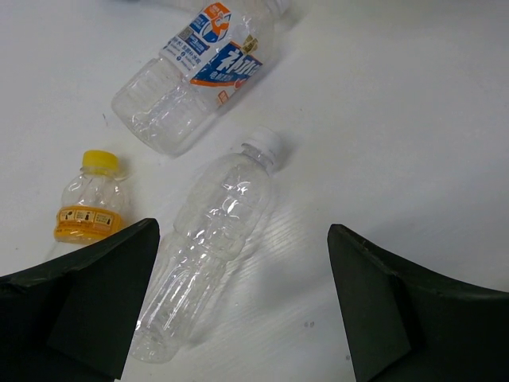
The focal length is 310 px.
Estimate the distance from the fingertips to the white-capped bottle at (218, 52).
=> 18.2 centimetres
how far ahead along the gripper direction is the yellow-capped bottle at (94, 199)
=> 9.2 centimetres
The white cap at (264, 139) closer than 22 centimetres to the fingertips? Return a boolean.
=> True
left or right to line up w/ the yellow-capped bottle at (94, 199)?
=> Left
